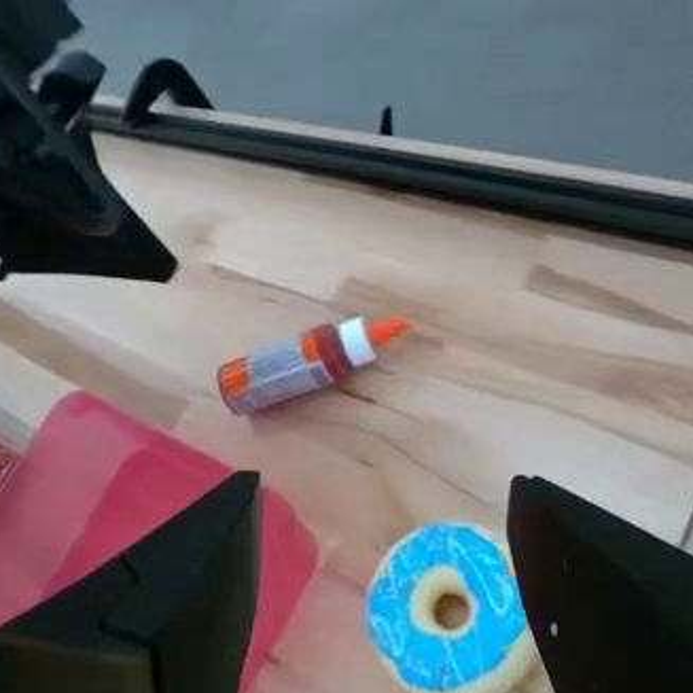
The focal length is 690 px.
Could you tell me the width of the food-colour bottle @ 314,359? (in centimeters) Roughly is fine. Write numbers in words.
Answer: three centimetres
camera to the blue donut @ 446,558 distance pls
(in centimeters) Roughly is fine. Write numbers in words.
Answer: thirty-two centimetres
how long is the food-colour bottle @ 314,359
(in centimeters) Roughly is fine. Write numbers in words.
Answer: twelve centimetres
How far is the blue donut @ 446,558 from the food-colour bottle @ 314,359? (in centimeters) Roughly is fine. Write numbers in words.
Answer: fourteen centimetres
